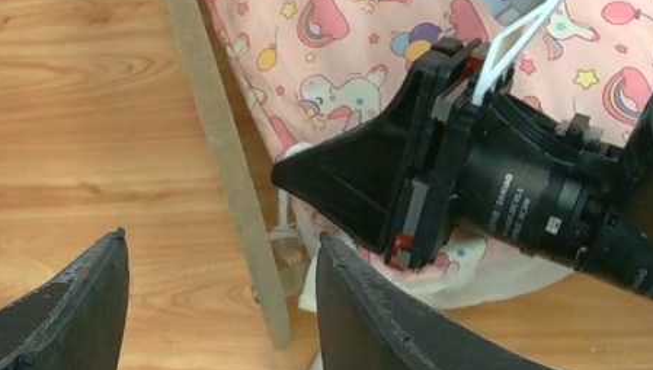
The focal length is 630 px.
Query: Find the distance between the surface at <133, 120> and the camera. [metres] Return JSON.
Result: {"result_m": 0.512}
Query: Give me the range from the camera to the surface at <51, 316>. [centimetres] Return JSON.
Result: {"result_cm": 8.8}
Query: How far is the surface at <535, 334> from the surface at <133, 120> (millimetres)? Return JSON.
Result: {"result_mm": 347}
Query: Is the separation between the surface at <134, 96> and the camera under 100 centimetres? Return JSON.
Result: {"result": true}
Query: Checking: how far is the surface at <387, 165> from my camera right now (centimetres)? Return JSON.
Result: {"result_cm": 31.3}
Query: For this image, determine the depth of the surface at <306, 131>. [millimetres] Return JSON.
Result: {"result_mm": 363}
